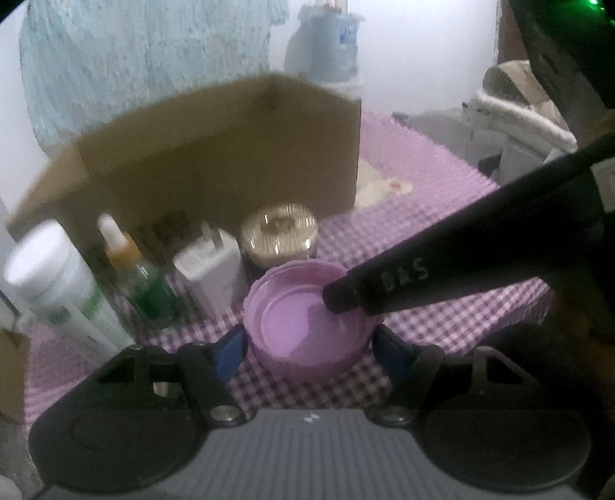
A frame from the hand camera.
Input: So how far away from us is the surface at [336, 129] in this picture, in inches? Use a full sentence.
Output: The surface at [336, 129] sits 9 inches from the camera.
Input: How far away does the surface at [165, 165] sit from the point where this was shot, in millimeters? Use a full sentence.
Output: Looking through the camera, the surface at [165, 165] is about 182 millimeters away.
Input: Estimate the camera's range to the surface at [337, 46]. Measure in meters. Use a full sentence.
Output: Seen from the camera, the surface at [337, 46] lies at a depth of 1.14 meters.
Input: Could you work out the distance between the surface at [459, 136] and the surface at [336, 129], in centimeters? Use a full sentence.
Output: The surface at [459, 136] and the surface at [336, 129] sit about 193 centimeters from each other.
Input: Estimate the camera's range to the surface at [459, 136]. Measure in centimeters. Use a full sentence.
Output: The distance between the lens and the surface at [459, 136] is 166 centimeters.
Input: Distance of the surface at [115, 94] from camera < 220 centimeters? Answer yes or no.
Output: Yes
